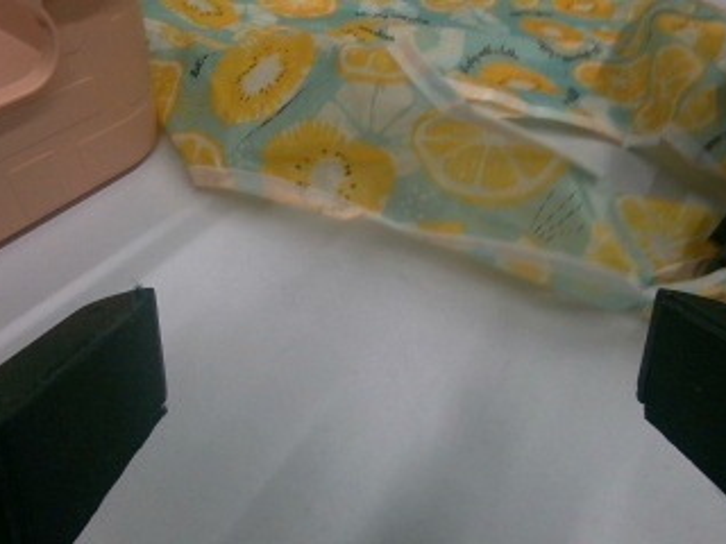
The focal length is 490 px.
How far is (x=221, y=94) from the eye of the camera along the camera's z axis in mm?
197

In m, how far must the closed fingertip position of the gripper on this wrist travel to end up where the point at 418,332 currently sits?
0.056

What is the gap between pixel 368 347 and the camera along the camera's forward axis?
0.524 feet

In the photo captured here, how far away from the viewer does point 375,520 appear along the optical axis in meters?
0.127

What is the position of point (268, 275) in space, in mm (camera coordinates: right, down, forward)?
(-33, 1, 174)

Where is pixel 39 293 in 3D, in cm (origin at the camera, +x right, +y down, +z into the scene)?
(-10.6, 0.7, 15.8)

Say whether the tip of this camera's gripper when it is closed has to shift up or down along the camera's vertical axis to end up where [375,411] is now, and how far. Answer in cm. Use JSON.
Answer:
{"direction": "down", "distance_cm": 3.5}

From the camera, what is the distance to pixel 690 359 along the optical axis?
0.072 m

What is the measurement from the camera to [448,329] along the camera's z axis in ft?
0.551

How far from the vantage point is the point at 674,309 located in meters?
0.075

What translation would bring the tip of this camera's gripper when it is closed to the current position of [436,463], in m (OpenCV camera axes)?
(0.012, 0.047, 0.026)

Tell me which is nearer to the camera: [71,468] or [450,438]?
[71,468]

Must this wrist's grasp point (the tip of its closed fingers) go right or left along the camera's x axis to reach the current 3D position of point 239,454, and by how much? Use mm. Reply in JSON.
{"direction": "left", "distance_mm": 42}

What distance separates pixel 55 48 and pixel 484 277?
157 mm

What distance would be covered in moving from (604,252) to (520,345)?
0.159 feet

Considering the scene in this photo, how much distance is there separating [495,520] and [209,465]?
0.078 meters

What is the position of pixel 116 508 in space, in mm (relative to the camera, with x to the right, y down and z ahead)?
(-62, 60, 121)

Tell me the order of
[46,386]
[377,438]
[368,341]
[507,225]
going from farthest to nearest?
[507,225]
[368,341]
[377,438]
[46,386]

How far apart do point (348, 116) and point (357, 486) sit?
13.0 centimetres

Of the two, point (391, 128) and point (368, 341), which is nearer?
point (368, 341)

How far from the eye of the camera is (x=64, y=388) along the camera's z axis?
0.063 meters

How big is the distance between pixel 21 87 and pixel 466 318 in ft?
0.509

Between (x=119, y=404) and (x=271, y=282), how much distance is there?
10.0 centimetres

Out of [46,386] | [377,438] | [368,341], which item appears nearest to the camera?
[46,386]

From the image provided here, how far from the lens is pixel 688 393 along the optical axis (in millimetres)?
73

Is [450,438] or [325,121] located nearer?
[450,438]

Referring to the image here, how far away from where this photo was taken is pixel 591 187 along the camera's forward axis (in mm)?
182
